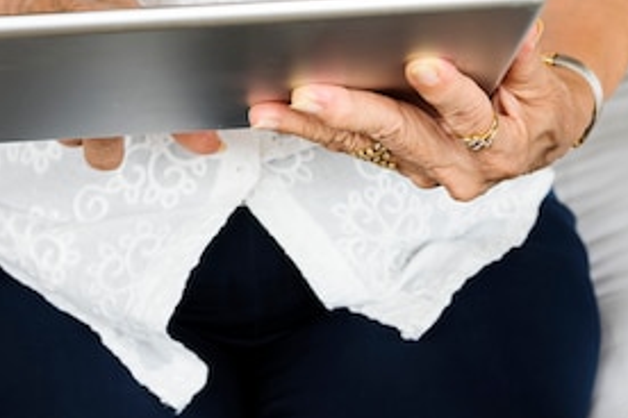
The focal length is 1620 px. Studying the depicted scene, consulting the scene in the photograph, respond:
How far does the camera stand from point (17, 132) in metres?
0.77

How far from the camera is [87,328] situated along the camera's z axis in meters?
0.92

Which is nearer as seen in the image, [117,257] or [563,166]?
[117,257]

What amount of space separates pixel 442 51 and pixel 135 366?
0.29 meters

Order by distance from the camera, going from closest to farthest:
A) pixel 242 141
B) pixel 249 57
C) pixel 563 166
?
pixel 249 57
pixel 242 141
pixel 563 166

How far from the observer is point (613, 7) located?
38.4 inches

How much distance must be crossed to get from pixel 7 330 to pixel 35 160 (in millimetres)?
105

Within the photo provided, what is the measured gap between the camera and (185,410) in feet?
2.94

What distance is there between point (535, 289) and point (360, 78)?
0.93ft

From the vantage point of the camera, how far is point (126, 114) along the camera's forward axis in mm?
747

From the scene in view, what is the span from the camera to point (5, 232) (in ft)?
3.09

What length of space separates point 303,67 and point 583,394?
0.35 metres

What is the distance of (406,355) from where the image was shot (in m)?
0.92

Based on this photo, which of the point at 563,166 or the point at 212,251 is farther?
the point at 563,166

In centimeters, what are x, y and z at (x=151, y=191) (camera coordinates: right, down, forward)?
(-9, -1, 93)

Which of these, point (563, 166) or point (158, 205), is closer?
point (158, 205)

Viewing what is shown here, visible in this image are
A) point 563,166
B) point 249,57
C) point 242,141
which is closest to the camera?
point 249,57

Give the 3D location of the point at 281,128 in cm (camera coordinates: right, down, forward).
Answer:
(-2, -4, 76)

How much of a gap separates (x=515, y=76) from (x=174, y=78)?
0.19 m

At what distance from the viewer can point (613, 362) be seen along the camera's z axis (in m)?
1.04

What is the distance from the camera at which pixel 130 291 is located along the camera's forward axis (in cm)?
91

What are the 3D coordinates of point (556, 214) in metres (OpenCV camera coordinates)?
(0.16, 0.00, 1.05)

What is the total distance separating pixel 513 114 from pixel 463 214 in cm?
16
